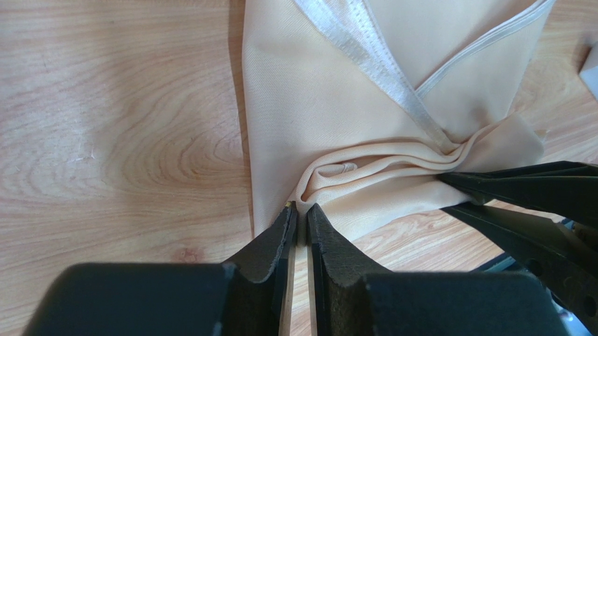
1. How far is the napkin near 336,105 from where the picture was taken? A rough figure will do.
I'd say 16 cm.
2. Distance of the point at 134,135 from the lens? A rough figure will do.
It's roughly 12 cm from the lens.
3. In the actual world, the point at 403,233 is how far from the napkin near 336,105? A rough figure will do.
They're about 12 cm apart.
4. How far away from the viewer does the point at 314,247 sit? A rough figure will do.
About 9 cm.
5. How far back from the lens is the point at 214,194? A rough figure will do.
The point at 214,194 sits about 15 cm away.
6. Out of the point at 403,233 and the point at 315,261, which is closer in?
Going with the point at 315,261.
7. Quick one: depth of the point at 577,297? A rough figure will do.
13 cm.
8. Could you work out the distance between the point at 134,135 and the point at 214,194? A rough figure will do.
Somewhere around 4 cm.
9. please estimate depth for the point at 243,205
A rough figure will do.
Roughly 16 cm from the viewpoint.
